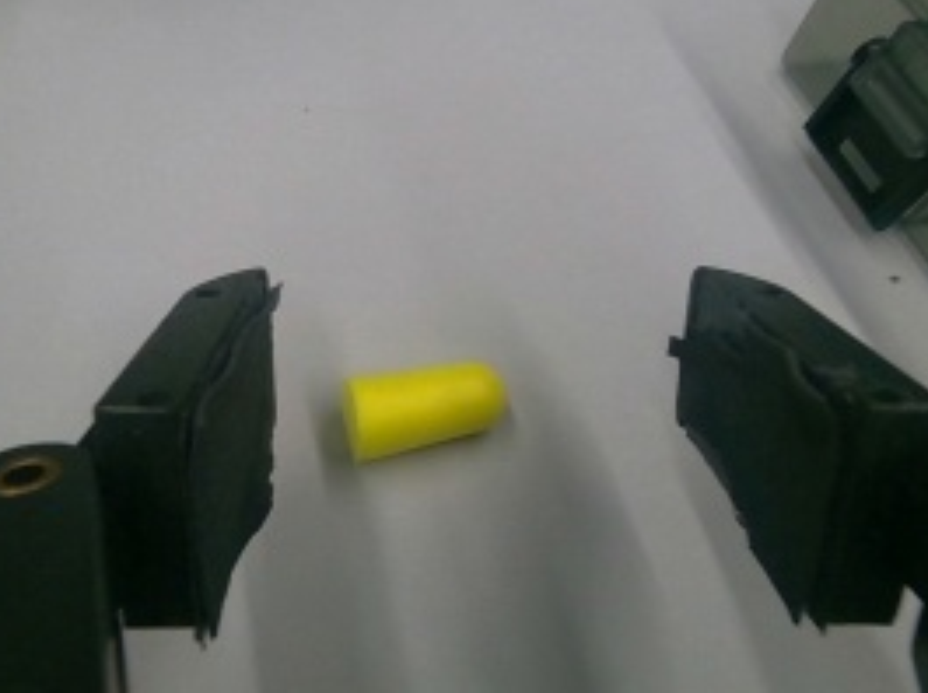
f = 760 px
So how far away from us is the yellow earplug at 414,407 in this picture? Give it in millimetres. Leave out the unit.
111
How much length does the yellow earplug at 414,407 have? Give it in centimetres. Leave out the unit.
2.4
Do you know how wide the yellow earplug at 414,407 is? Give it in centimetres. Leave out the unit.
1.1
